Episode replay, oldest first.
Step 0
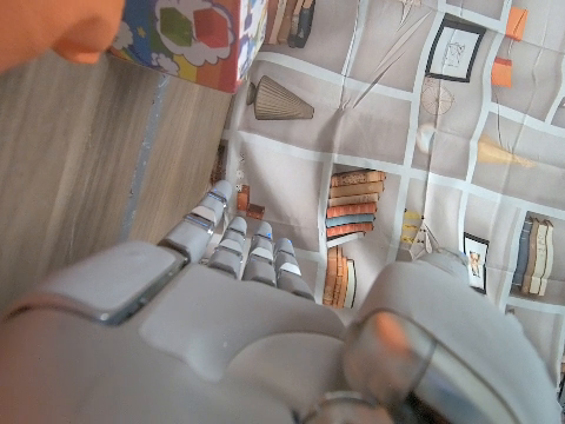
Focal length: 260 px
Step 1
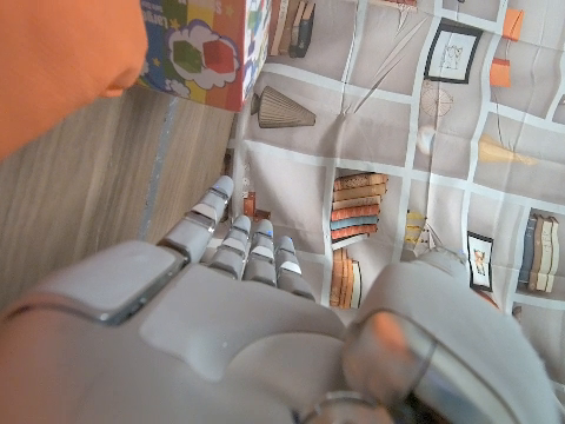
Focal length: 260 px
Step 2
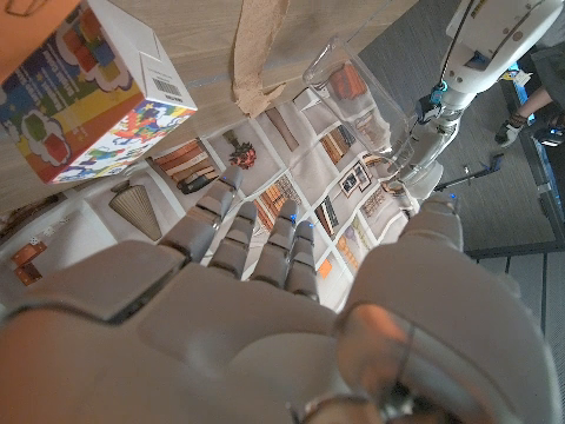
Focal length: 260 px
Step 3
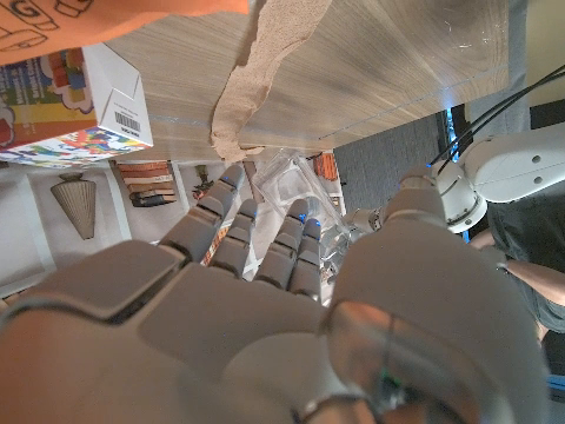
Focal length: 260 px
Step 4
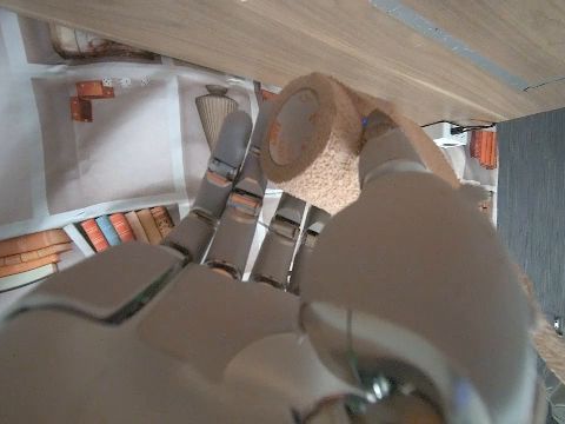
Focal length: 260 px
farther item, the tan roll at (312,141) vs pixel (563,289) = pixel (563,289)
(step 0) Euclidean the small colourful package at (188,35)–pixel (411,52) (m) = 0.544
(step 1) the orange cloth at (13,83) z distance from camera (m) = 0.060
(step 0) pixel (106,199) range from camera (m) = 0.214
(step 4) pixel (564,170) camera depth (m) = 1.448
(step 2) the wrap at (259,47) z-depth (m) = 0.437
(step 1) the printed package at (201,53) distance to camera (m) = 0.168
